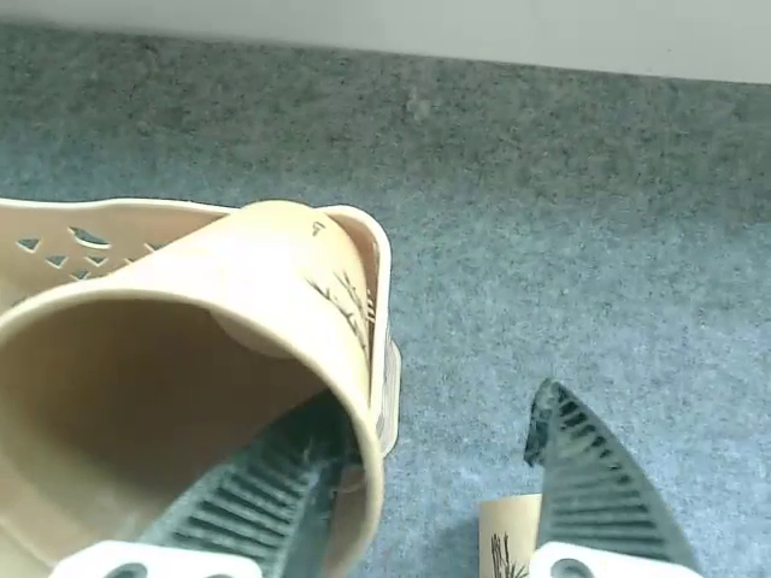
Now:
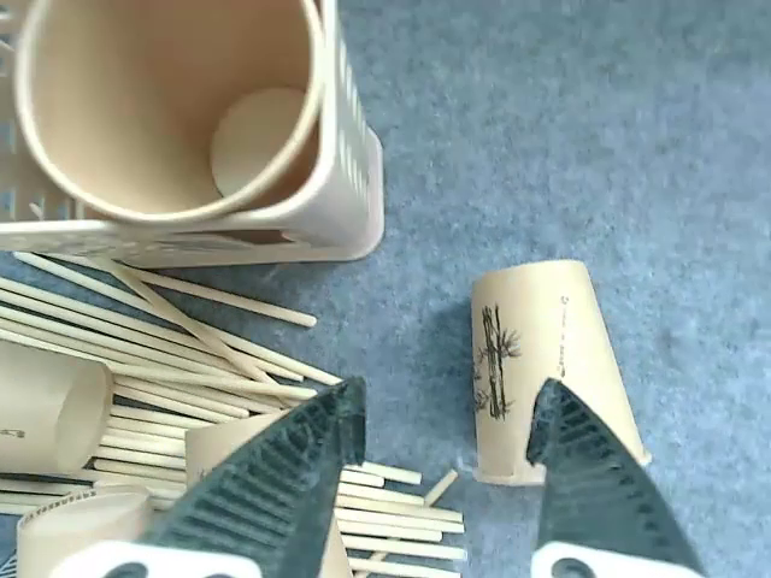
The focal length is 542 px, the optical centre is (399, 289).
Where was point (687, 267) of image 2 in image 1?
[689, 504]
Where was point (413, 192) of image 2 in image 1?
[427, 403]
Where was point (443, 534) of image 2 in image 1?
out of view
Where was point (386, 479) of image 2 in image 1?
out of view
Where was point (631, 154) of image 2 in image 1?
[630, 387]
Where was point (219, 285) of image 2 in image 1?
hidden
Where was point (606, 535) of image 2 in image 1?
on the gripper
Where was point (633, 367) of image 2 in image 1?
out of view
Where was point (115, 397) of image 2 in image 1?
out of view
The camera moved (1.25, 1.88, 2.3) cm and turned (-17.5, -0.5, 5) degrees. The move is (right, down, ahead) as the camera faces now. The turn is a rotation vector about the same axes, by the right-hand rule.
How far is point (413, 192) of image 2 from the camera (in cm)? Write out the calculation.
In image 1: (427, 403)
Lens distortion: small
Without the rotation = (427, 403) rotated by (17.5, 0.5, -5) degrees = (434, 233)
Disparity in y = 233 - 192 = 41 px
Pixels from centre = 233 - 289 = -56 px
Depth = (focal length · move down - pixels from centre · move ahead) / disparity = (542 · 1.88 - (-56) · 2.3) / 41 = (1018.96 - (-128.8)) / 41 = 1147.76 / 41 = 28.0 cm
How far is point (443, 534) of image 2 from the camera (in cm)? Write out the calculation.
In image 1: out of view, so can't triangulate
Depth by eye ≈ 27.9 cm
